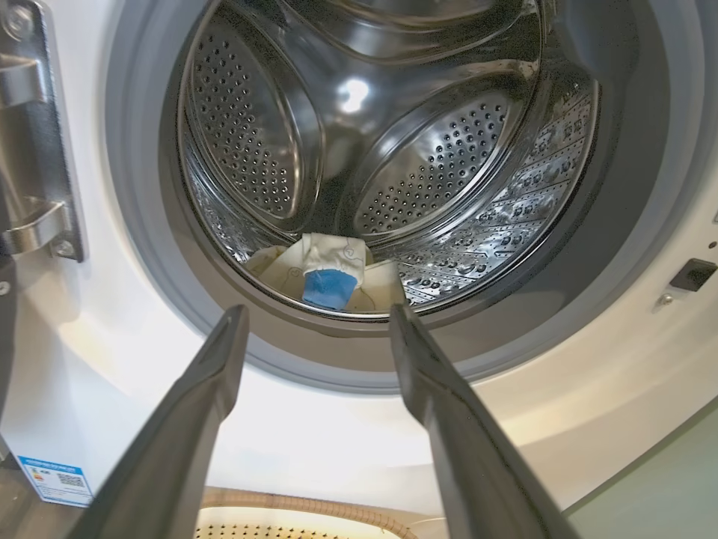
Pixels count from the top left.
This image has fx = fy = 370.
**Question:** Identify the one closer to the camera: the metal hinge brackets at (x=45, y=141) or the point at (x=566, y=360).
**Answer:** the metal hinge brackets at (x=45, y=141)

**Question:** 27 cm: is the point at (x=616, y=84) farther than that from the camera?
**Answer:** nope

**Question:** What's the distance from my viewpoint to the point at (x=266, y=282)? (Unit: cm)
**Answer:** 35.2 cm

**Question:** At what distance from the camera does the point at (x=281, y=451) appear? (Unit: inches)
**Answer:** 12.6 in

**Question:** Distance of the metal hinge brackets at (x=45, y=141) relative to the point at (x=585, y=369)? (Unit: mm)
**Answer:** 378 mm

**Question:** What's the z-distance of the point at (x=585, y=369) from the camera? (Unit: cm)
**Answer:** 29.2 cm

